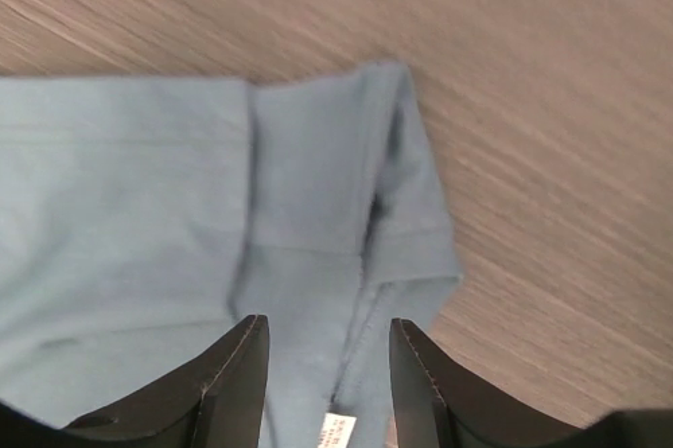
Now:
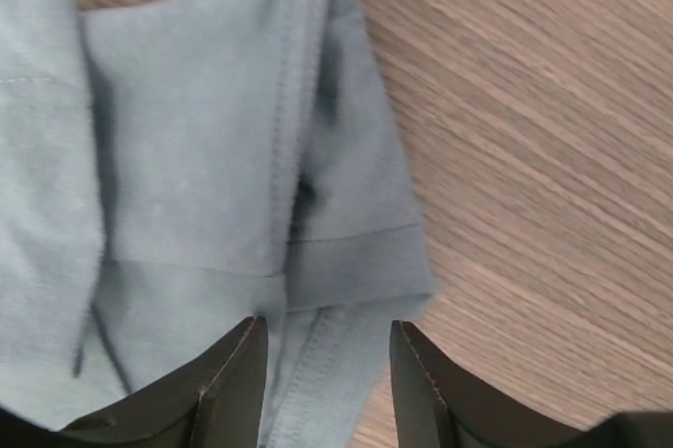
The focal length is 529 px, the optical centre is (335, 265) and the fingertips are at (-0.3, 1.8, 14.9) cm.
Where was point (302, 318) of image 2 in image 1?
[369, 292]
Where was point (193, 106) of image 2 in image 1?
[311, 148]
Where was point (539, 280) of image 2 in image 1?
[525, 269]
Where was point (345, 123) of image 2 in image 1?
[404, 161]
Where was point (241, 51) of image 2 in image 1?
[343, 115]
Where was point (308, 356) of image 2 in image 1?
[371, 322]
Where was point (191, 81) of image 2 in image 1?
[312, 132]
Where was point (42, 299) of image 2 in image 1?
[205, 264]
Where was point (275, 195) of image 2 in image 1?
[358, 205]
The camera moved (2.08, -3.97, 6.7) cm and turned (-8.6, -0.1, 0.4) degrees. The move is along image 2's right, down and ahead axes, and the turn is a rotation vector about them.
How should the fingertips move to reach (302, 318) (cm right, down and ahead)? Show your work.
Match in image 1: (369, 292)
Lens distortion: small
Without the rotation = (369, 292) rotated by (8.6, 0.1, -0.4) degrees = (370, 212)
Disparity in y = 212 - 318 = -106 px
Pixels from centre = 212 - 265 = -53 px
Depth = (focal length × move down - pixels from centre × move ahead) / disparity = (529 × (-3.97) - (-53) × 6.7) / (-106) = (-2100.13 - (-355.1)) / (-106) = -1745.03 / (-106) = 16.5 cm
Right of the camera = (x - centre x) × depth / focal length = (302 - 335) × 16.5 / 529 = -1.0 cm
Down from the camera = (y - centre y) × depth / focal length = (318 - 265) × 16.5 / 529 = 1.7 cm
Offset = (right, down, depth) - fingertips = (-1.0, 1.7, 16.5) - (-0.3, 1.8, 14.9) = (-0.7, -0.1, 1.6) cm
Between the fingers? maybe
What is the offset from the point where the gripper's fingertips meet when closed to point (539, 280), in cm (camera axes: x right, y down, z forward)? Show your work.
Match in image 1: (525, 269)
Lens distortion: small
Without the rotation = (525, 269) rotated by (8.6, 0.1, -0.4) degrees = (528, 188)
Disparity in y = 188 - 280 = -92 px
Pixels from centre = 188 - 265 = -77 px
Depth = (focal length × move down - pixels from centre × move ahead) / disparity = (529 × (-3.97) - (-77) × 6.7) / (-92) = (-2100.13 - (-515.9)) / (-92) = -1584.23 / (-92) = 17.2 cm
Right of the camera = (x - centre x) × depth / focal length = (539 - 335) × 17.2 / 529 = 6.6 cm
Down from the camera = (y - centre y) × depth / focal length = (280 - 265) × 17.2 / 529 = 0.5 cm
Offset = (right, down, depth) - fingertips = (6.6, 0.5, 17.2) - (-0.3, 1.8, 14.9) = (6.9, -1.3, 2.3) cm
Between the fingers? no
